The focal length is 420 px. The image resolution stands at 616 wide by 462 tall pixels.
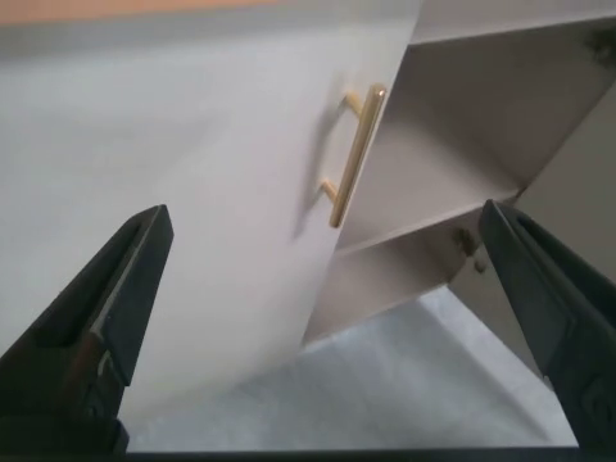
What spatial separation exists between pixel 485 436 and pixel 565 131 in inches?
25.08

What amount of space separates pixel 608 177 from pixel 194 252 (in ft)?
1.891

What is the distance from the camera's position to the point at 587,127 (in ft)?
1.954

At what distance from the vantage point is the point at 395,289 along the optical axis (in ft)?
2.922

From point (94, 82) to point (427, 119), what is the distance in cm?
63.9

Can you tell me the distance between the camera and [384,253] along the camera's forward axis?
0.925m

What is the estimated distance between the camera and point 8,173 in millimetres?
219

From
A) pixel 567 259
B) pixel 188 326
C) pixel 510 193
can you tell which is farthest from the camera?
pixel 510 193

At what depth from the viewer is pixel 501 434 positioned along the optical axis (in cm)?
89.9

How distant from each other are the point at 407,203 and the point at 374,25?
15.83 inches

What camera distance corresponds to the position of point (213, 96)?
0.242m

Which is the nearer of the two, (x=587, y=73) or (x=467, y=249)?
(x=587, y=73)

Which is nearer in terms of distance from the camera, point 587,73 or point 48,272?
point 48,272

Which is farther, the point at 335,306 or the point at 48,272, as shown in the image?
the point at 335,306

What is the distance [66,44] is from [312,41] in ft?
0.425

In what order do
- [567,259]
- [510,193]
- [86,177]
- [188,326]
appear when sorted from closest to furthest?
[567,259] < [86,177] < [188,326] < [510,193]

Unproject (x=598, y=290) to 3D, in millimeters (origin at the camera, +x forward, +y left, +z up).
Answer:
(90, -62, -13)

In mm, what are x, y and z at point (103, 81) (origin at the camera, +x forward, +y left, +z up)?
(204, 101, 74)

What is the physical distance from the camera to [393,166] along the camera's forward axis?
672 mm

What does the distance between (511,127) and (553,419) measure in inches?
26.97

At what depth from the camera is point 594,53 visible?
0.560m

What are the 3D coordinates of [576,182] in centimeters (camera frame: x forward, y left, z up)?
(63.3, -40.0, 7.1)

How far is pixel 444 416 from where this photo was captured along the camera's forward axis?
2.899 feet
